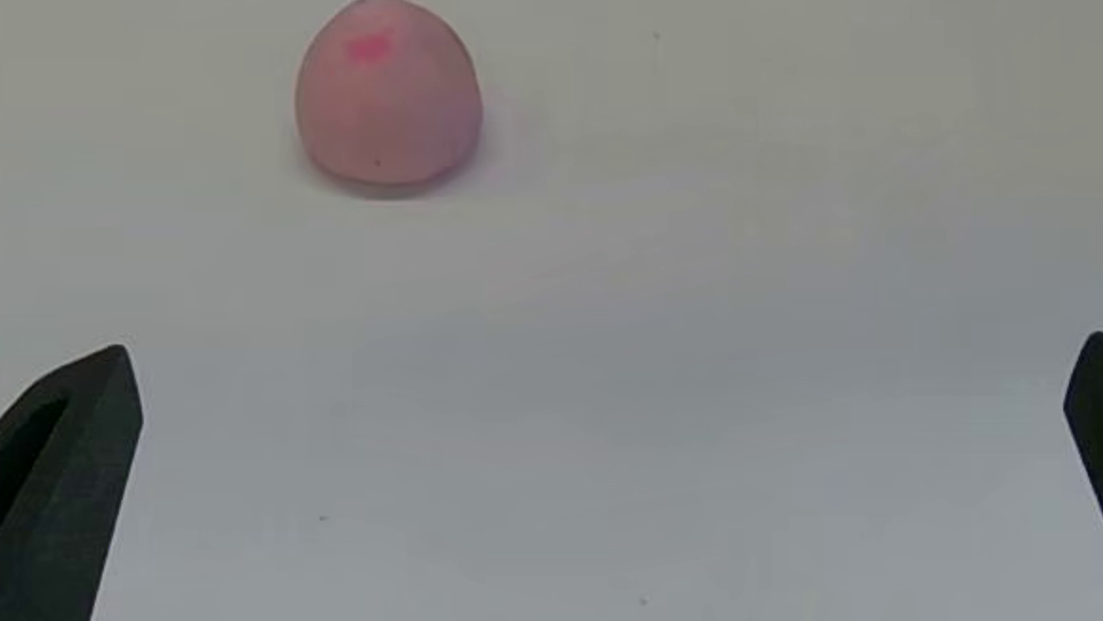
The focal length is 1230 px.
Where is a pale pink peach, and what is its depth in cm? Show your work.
Location: (388, 108)
Opposite edges: (296, 89), (477, 89)
Size in pixels = 477 - 296 = 181 px
True size ≈ 5.9 cm
Depth = focal length * true size / size in pixels = 1230 * 5.9 / 181 = 40.1 cm
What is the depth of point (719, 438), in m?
0.333
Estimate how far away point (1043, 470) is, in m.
0.322
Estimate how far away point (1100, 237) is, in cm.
38.4
